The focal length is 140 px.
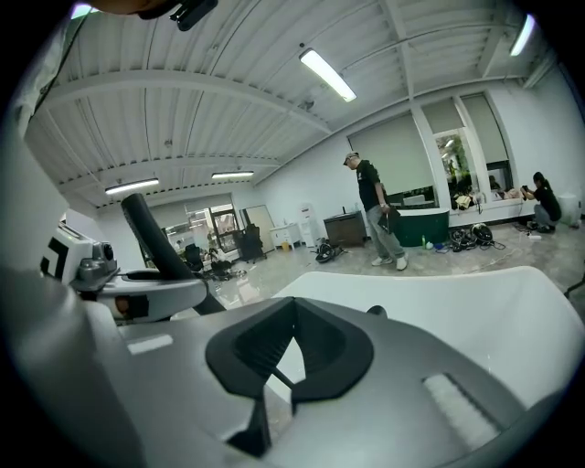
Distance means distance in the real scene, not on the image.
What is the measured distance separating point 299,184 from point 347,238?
2.13 meters

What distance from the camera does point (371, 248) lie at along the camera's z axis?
8.148ft

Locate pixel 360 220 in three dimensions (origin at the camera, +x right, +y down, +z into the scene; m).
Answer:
(1.364, -0.234, 2.751)

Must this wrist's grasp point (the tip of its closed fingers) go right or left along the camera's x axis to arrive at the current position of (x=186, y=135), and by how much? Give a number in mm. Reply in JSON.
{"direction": "left", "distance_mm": 1793}

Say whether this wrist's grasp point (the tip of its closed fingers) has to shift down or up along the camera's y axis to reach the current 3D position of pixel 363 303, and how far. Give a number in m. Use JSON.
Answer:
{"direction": "down", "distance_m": 0.376}

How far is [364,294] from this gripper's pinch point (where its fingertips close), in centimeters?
81.2

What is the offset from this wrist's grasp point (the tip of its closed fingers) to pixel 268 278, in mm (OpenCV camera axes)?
(-515, 834, 2427)

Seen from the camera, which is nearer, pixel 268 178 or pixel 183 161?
pixel 183 161

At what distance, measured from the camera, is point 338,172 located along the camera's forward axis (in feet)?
10.24

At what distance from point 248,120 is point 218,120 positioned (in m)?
0.49

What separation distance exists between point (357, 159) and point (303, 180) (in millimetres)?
2318

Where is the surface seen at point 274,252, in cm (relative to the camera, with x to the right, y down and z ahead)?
(-67.7, 67.4, 438.8)

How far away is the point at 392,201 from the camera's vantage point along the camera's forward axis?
2.61m

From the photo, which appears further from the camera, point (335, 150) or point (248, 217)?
point (248, 217)

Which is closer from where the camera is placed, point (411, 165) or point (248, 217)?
point (411, 165)

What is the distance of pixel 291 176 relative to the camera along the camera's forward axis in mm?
4052

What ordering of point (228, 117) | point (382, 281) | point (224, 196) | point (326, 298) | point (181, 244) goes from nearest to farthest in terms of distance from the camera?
point (382, 281), point (326, 298), point (228, 117), point (181, 244), point (224, 196)

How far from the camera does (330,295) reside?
88.0cm

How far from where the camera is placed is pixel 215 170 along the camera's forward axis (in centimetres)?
337.6

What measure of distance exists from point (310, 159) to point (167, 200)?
14.683ft

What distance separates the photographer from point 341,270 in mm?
2055

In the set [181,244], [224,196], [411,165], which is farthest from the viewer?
[224,196]

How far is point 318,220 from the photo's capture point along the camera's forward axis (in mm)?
3819

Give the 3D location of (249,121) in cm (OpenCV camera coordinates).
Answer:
(-79.6, -189.4, 192.9)

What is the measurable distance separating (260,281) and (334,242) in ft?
5.81

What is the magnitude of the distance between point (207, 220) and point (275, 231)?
2.40 metres

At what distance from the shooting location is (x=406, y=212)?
2006 mm
